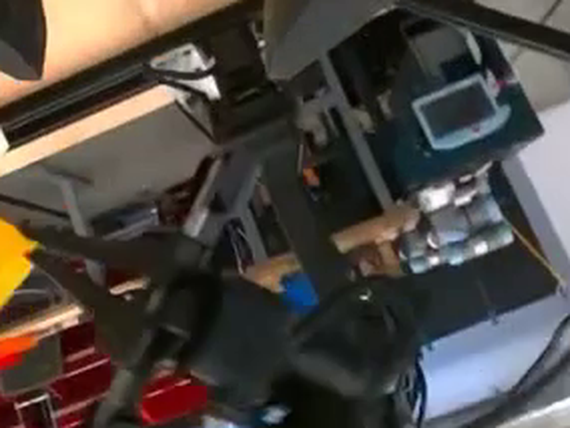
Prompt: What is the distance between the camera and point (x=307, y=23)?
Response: 8.1 centimetres

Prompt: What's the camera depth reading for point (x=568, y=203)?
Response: 482.0 centimetres

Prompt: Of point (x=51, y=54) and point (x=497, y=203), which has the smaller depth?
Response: point (x=51, y=54)

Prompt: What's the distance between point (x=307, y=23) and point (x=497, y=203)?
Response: 269.3 centimetres

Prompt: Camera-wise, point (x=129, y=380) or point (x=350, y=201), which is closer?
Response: point (x=129, y=380)

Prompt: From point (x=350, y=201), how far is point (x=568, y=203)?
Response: 258.8 centimetres

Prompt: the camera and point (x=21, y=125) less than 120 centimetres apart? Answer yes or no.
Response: yes

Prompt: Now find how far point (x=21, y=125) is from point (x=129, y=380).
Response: 43.3 centimetres

